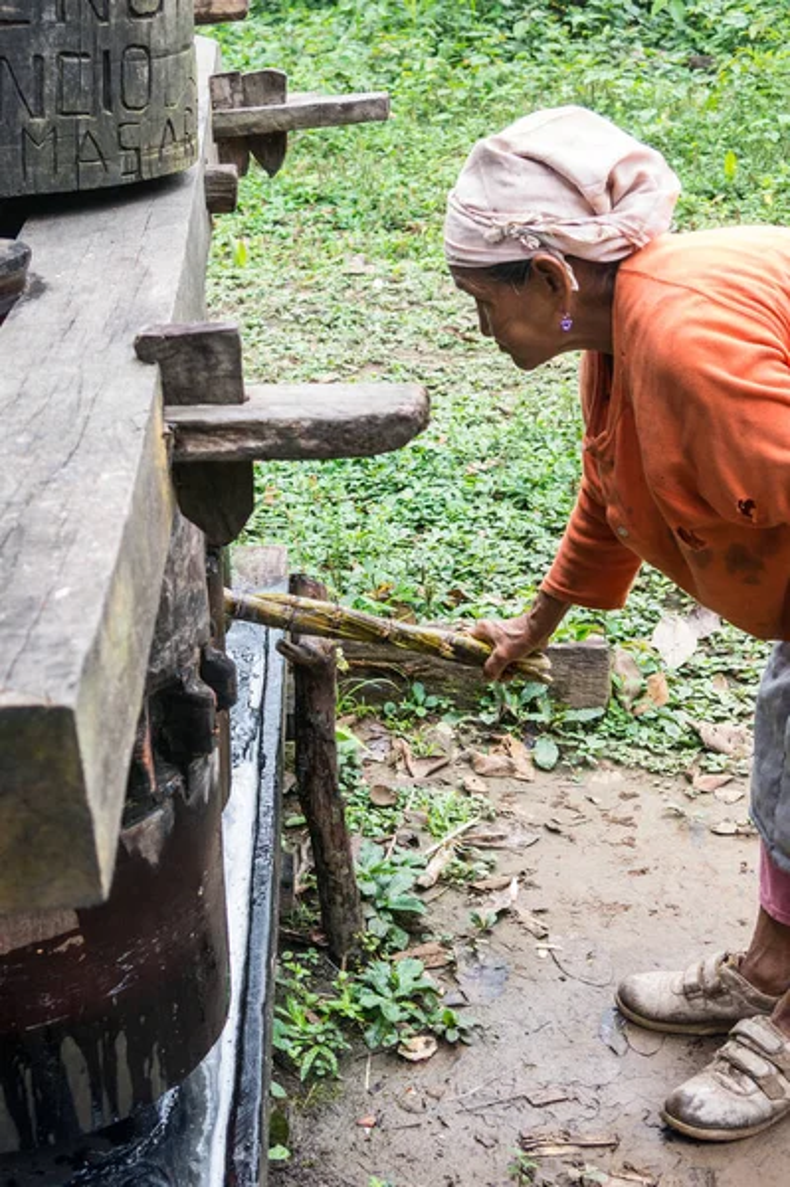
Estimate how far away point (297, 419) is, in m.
2.01
